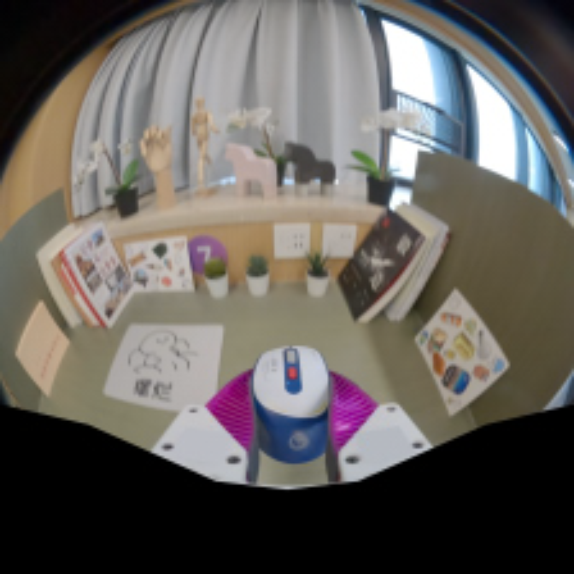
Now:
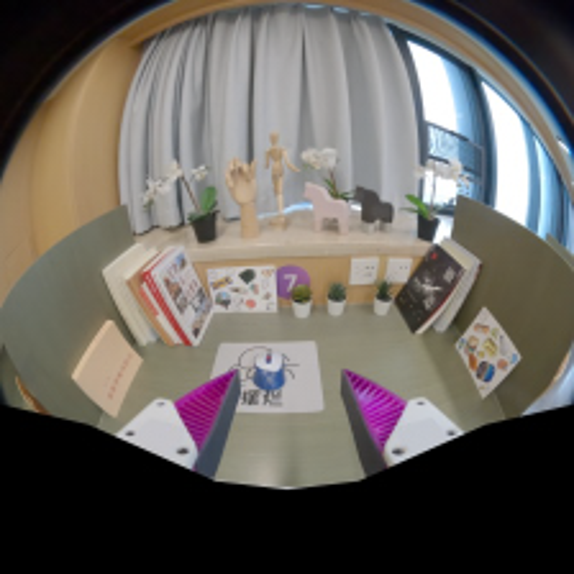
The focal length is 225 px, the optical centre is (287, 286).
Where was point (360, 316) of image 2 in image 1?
[288, 297]
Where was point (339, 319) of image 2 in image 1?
[262, 299]
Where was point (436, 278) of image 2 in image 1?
[387, 249]
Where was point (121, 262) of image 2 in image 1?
[52, 244]
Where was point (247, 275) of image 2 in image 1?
[160, 249]
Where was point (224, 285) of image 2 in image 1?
[140, 262]
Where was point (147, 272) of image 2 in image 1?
[62, 251]
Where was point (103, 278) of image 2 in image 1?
[37, 260]
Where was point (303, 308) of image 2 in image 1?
[217, 286]
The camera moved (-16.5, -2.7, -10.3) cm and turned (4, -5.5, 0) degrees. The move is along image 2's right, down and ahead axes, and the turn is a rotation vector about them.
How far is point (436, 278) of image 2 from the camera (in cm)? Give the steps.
In image 1: (387, 249)
Lens distortion: too large to triangulate
Depth by eye ~ 54.2 cm
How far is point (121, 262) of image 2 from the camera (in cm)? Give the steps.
In image 1: (52, 244)
Lens distortion: too large to triangulate
Depth by eye ~ 49.1 cm
